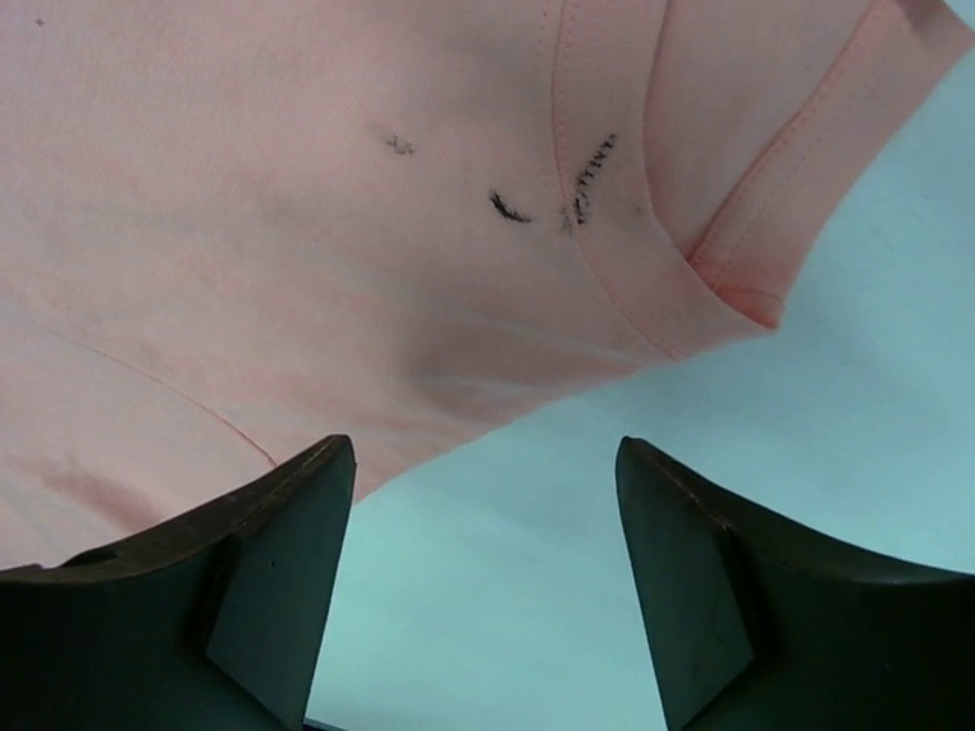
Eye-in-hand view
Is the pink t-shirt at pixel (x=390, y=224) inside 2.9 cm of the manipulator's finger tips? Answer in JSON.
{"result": false}
